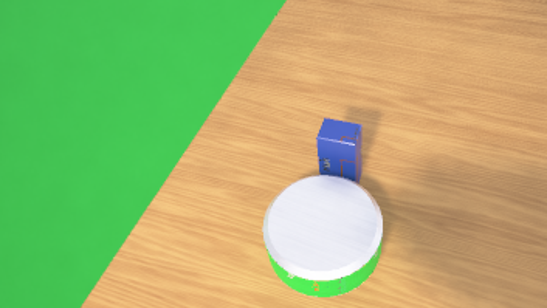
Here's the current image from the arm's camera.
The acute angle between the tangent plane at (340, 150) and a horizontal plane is 89 deg.
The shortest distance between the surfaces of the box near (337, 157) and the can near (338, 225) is 0.3 in.
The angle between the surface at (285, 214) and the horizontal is 0 deg.
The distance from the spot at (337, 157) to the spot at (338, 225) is 2.1 in.
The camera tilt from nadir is 40 deg.
